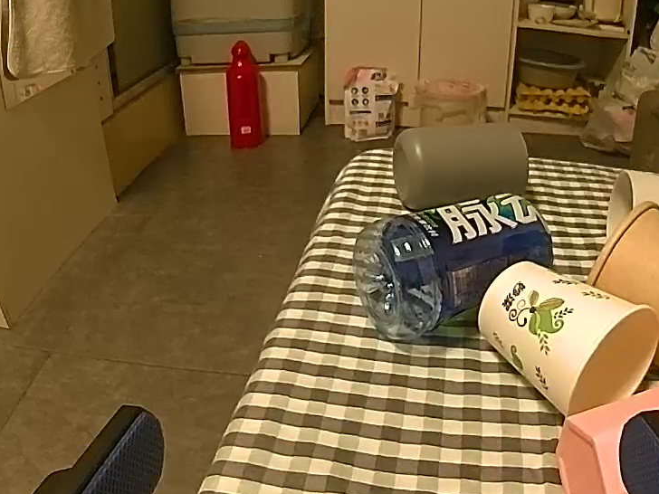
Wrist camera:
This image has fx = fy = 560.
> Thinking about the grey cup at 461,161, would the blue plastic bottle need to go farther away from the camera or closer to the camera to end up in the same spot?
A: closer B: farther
B: farther
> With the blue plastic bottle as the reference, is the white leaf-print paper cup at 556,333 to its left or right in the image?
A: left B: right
B: right
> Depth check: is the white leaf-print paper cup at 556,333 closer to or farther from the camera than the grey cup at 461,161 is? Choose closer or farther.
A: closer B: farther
A: closer
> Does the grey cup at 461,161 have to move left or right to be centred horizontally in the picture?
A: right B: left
B: left
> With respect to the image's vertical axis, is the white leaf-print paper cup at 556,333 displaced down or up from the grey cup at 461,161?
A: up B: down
B: down
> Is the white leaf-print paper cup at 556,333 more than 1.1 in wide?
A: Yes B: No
A: Yes
